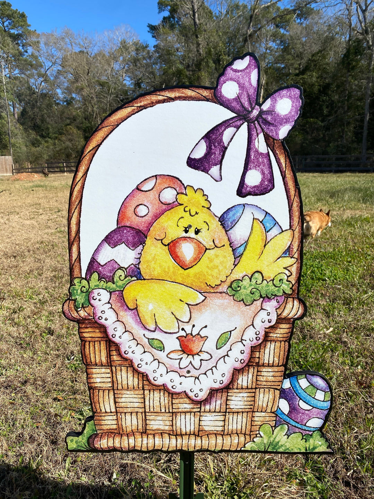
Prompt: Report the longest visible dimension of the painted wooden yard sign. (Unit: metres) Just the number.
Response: 0.630

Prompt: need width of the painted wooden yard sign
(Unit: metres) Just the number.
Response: 0.399

